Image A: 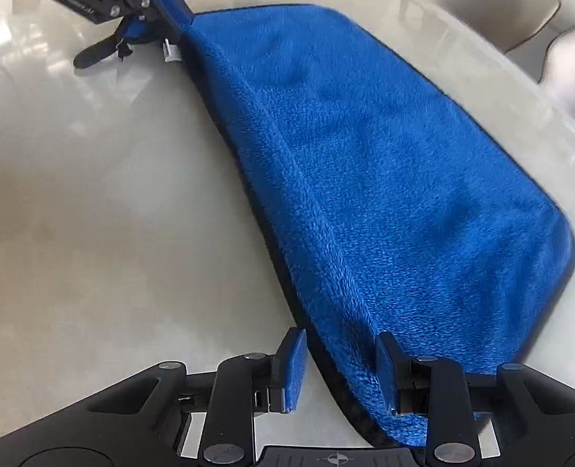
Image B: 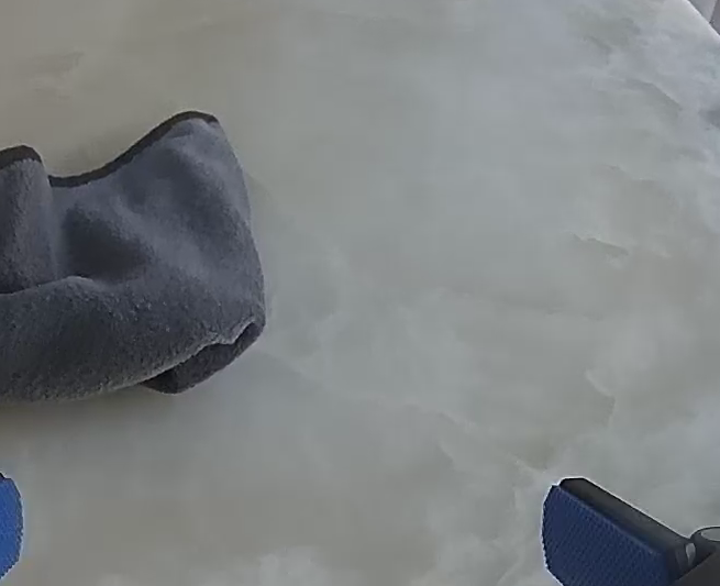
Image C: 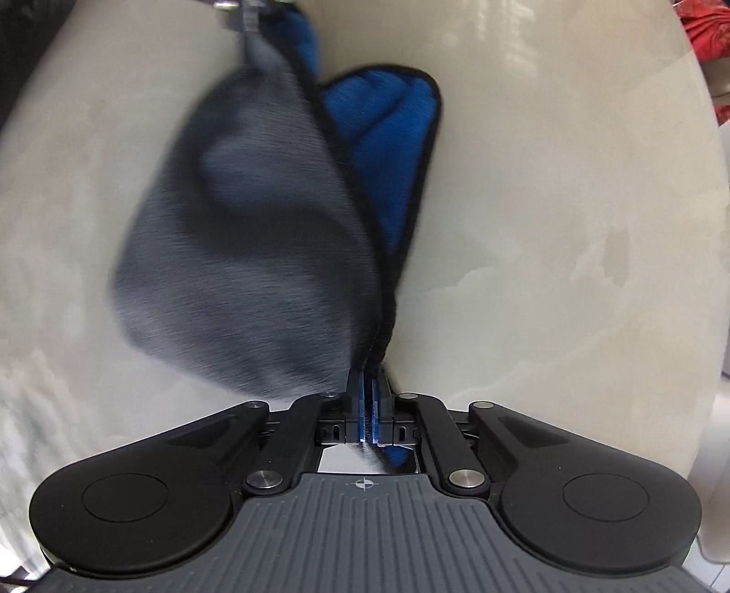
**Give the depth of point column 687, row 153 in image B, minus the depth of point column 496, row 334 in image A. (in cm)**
36.8 centimeters.

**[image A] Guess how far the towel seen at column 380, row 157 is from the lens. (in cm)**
About 22.9 centimeters.

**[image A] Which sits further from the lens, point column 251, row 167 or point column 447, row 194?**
Point column 447, row 194.

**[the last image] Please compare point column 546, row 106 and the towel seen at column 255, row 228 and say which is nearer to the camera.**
The towel seen at column 255, row 228.

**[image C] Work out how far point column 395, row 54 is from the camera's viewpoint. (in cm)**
About 21.3 centimeters.

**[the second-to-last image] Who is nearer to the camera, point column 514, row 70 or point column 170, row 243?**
Point column 170, row 243.

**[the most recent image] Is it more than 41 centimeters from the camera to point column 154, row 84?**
No.

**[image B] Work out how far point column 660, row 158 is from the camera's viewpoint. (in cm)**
About 53.9 centimeters.

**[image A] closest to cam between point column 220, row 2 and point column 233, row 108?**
Point column 233, row 108.

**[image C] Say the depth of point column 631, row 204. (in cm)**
About 23.8 centimeters.

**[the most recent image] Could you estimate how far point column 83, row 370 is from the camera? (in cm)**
About 19.5 centimeters.

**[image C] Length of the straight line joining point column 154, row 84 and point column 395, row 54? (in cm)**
About 20.0 centimeters.

